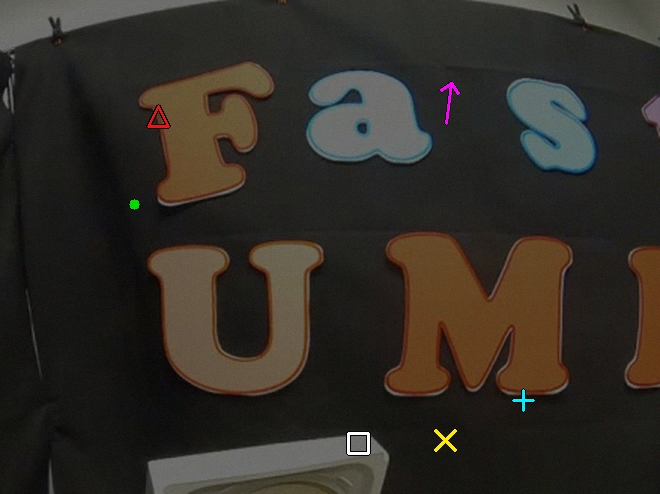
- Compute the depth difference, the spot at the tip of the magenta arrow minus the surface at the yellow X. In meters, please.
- 0.121 m.
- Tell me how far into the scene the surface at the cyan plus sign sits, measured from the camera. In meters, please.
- 0.729 m.
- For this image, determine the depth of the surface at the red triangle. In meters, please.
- 0.806 m.
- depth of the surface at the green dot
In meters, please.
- 0.780 m.
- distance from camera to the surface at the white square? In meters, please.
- 0.352 m.
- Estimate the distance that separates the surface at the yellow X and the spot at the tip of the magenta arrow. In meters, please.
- 0.688 m.
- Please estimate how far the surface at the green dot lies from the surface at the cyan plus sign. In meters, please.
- 0.758 m.
